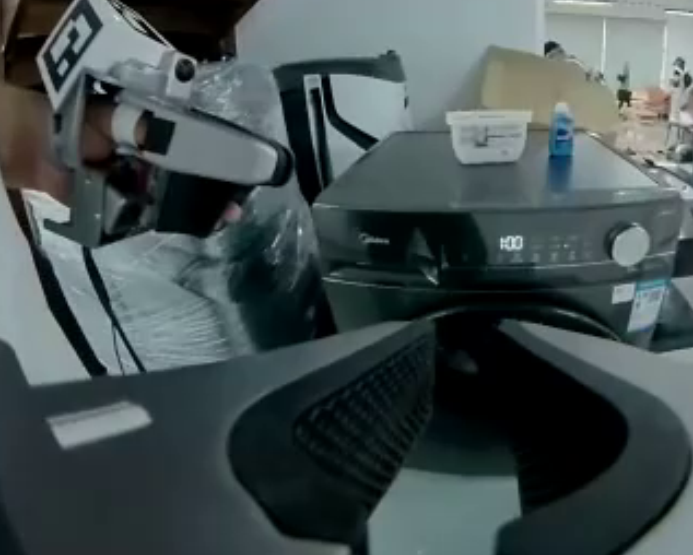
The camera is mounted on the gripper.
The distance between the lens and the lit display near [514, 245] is 430 mm.
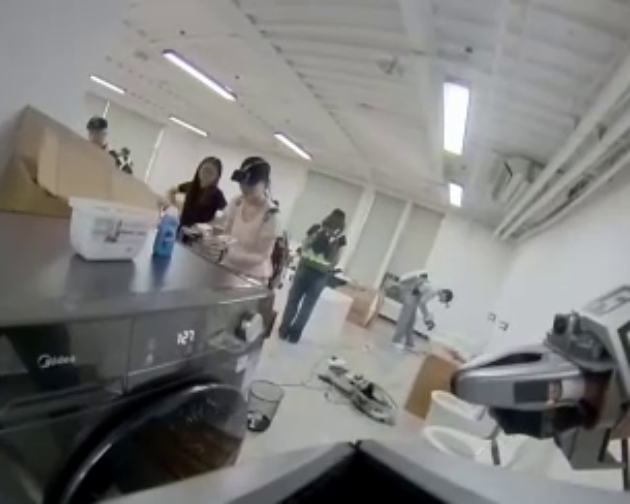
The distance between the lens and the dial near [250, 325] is 624 mm.
